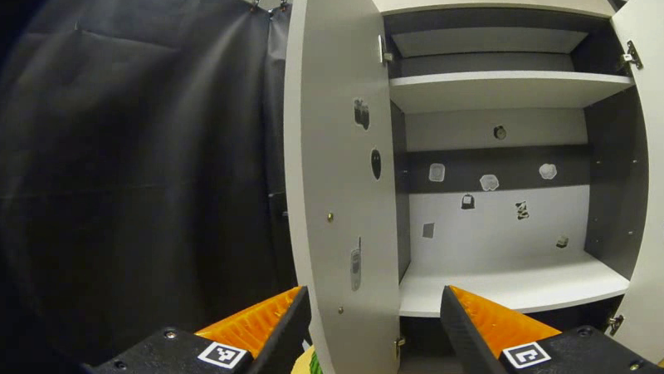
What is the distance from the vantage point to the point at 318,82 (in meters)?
0.192

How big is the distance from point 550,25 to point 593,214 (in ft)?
1.682

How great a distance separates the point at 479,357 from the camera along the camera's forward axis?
68 millimetres

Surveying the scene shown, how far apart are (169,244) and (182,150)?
0.247 meters

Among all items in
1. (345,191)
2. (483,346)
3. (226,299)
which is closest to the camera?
(483,346)

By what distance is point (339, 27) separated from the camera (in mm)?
221

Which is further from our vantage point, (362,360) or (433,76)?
(433,76)

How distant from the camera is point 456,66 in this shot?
0.562 metres

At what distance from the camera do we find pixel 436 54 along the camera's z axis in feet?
1.884

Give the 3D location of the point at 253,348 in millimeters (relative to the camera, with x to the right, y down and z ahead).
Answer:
(-35, 74, 86)

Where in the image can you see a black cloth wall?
(137, 161)

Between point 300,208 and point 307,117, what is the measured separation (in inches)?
2.79

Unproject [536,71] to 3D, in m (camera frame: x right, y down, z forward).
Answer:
(0.321, -0.211, 0.294)

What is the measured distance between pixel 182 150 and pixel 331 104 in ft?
1.638

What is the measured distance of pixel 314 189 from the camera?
0.189 metres

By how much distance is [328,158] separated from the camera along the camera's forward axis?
20.9 centimetres

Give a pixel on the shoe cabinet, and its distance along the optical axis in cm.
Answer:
(502, 145), 54.5 cm

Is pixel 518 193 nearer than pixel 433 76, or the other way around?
pixel 433 76

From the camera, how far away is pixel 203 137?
0.615 m
